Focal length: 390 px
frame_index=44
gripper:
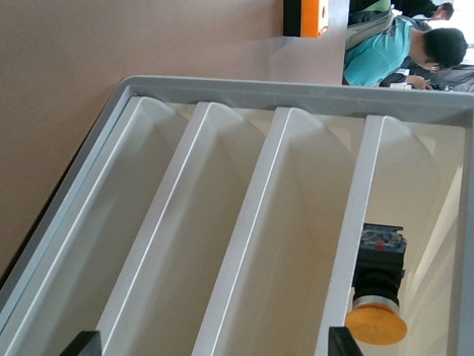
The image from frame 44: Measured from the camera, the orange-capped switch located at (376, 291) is 247 mm away.
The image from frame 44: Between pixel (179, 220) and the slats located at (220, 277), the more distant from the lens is pixel (179, 220).
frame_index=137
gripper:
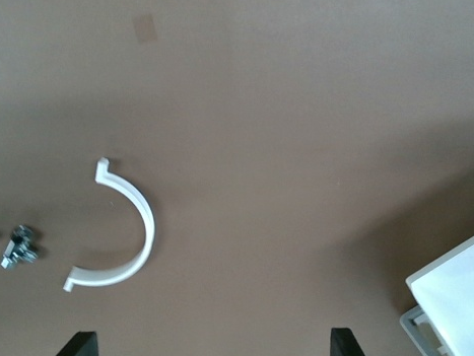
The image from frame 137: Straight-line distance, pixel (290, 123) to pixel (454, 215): 284 mm.
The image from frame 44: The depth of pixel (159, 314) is 267 mm.
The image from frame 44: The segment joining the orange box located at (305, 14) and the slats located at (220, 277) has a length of 579 mm.
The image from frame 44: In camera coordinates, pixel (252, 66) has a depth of 608 mm.
